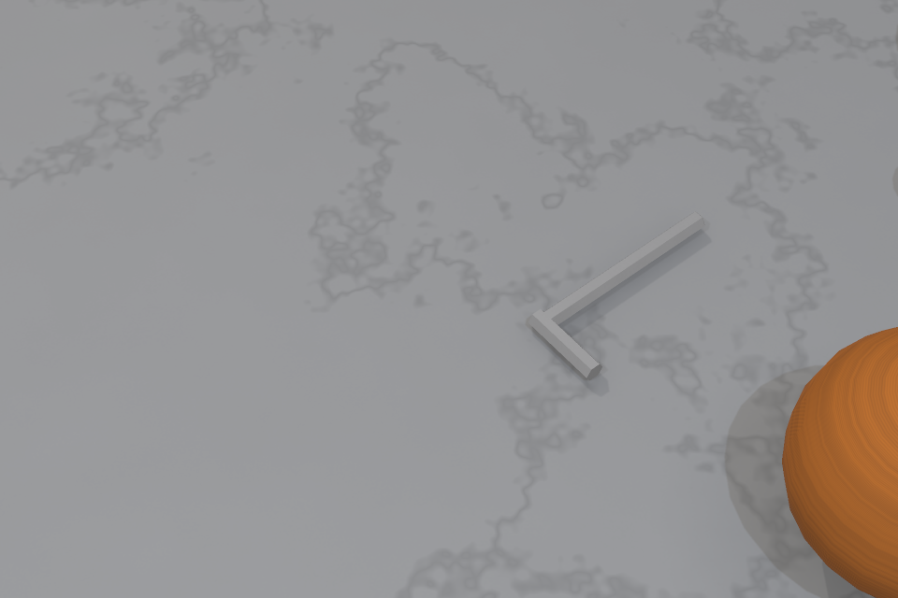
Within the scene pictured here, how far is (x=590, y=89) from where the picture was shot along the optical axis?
523 millimetres

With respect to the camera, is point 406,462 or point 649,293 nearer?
point 406,462

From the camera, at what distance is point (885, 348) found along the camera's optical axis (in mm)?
372

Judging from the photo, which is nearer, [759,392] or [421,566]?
[421,566]

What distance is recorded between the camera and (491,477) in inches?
16.66

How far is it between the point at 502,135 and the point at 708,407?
0.428 feet

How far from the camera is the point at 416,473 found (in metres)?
0.42

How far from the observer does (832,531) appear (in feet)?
1.20

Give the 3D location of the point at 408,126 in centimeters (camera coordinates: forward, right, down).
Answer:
(51.2, -1.5, -6.2)

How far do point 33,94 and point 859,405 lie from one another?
0.32 m

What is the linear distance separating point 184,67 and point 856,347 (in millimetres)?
274

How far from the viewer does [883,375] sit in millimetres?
364

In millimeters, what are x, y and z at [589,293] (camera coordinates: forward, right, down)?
(458, 45, -2)

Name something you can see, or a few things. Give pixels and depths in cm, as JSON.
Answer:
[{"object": "hex key", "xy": [600, 288], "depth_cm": 46.0}]

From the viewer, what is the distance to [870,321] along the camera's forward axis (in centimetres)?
45.8

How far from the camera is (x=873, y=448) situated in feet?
1.17

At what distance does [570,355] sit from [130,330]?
0.14 meters
